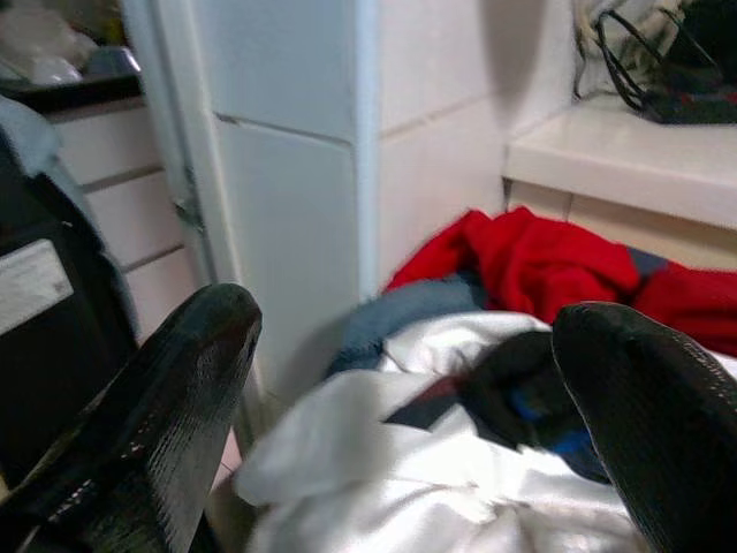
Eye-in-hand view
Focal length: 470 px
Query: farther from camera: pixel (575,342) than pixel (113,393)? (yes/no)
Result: Yes.
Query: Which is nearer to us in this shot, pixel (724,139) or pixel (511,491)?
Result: Pixel (511,491).
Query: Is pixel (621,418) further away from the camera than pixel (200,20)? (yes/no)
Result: No.
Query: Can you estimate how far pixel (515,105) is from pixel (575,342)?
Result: About 0.376 m.
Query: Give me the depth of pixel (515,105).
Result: About 0.417 m.
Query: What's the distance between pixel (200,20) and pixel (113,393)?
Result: About 0.284 m.
